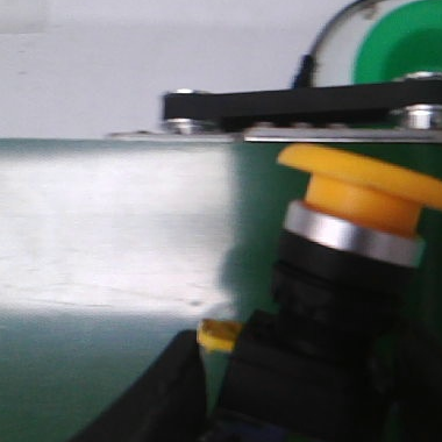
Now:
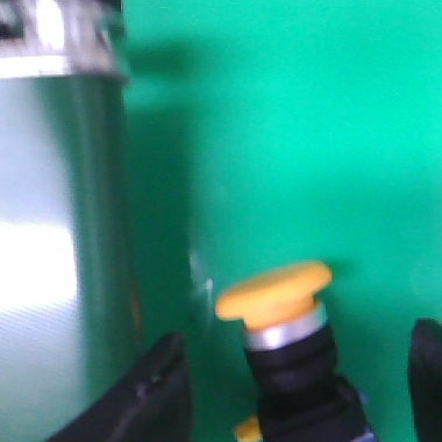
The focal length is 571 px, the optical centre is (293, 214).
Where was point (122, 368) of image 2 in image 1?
on the gripper
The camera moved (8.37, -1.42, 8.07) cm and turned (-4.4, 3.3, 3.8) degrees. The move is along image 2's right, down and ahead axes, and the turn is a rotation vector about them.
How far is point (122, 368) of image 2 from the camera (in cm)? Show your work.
Same point in image 1: it moves with the camera, so can't triangulate
Estimated depth ≈ 13.7 cm
